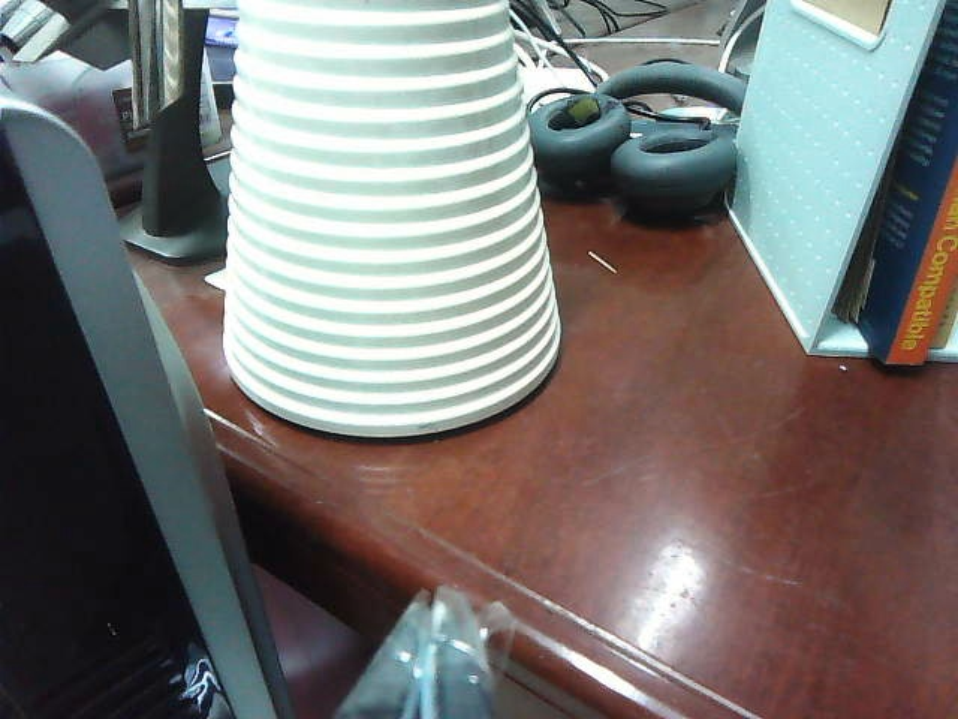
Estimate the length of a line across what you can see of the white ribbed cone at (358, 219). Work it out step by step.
Real size: about 14.4 cm
Edges: (229, 219), (542, 219)
Size in pixels = 542 - 229 = 313 px
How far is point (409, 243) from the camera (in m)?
0.283
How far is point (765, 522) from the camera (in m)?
0.278
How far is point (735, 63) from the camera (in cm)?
100.3
